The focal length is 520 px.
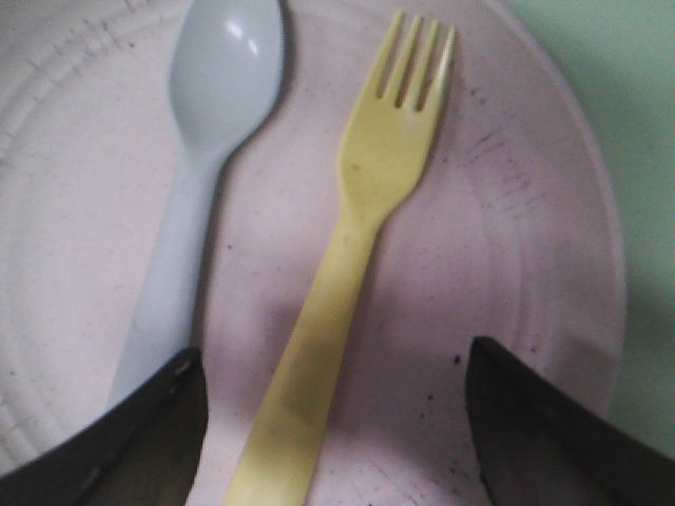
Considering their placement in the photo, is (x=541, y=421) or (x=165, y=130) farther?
(x=165, y=130)

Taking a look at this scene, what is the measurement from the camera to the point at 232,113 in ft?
0.492

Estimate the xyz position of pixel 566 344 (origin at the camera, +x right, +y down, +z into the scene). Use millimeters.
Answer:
(63, 28, 142)

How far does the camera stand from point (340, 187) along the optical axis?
157mm

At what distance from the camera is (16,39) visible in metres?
0.145

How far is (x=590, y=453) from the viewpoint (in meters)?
0.071

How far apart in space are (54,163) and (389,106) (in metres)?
0.102

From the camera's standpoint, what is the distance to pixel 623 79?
0.528 ft

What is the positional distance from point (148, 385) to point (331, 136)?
0.092 metres

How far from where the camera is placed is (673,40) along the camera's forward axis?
0.160 m

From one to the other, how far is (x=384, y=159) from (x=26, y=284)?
0.373ft

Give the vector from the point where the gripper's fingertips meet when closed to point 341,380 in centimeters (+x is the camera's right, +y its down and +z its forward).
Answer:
(-0.1, 1.1, 4.3)

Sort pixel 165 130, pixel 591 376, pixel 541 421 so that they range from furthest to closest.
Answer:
1. pixel 165 130
2. pixel 591 376
3. pixel 541 421

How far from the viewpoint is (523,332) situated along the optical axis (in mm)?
151

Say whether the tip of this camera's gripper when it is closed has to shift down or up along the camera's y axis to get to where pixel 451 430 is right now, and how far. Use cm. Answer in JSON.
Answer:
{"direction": "down", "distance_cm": 2.5}

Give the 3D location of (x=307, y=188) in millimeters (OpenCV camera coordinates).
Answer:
(-8, -16, 158)

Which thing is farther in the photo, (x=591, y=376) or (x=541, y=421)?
(x=591, y=376)

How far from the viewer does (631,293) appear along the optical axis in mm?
162

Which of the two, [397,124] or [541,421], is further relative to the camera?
[397,124]

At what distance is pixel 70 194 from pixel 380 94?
0.322 ft

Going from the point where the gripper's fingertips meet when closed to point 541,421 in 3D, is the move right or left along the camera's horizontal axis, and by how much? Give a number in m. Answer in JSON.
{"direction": "right", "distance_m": 0.029}

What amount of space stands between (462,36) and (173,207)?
9.6 cm

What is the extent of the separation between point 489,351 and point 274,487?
0.083 m

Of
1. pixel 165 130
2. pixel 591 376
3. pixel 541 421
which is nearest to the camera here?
pixel 541 421

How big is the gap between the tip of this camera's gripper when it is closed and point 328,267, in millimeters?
44

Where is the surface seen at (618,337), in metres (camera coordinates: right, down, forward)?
(0.073, 0.025, 0.134)

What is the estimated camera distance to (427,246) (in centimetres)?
16.0
